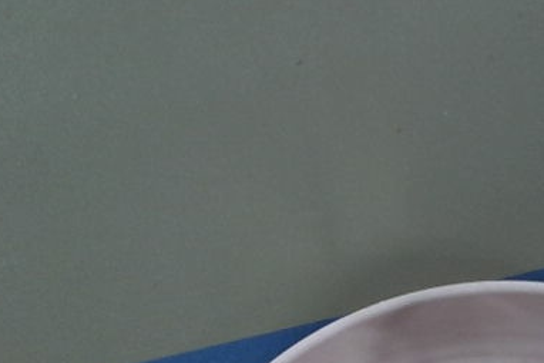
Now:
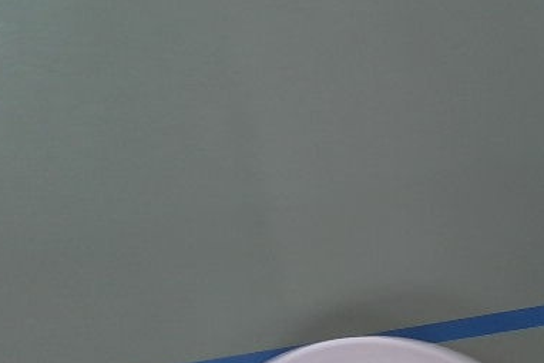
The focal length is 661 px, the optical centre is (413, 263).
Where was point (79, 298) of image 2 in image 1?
out of view
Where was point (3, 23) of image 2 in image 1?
out of view
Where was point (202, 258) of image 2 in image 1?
[85, 186]
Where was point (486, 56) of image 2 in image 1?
out of view
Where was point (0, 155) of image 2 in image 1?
out of view
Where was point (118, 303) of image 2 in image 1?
out of view
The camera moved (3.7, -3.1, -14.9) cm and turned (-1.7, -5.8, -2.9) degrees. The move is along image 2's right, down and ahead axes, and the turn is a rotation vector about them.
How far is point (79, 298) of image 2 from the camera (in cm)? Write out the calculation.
In image 1: out of view, so can't triangulate
Depth by eye ≈ 36.3 cm
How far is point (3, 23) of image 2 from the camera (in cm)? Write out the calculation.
In image 1: out of view, so can't triangulate
Depth by eye ≈ 36.6 cm
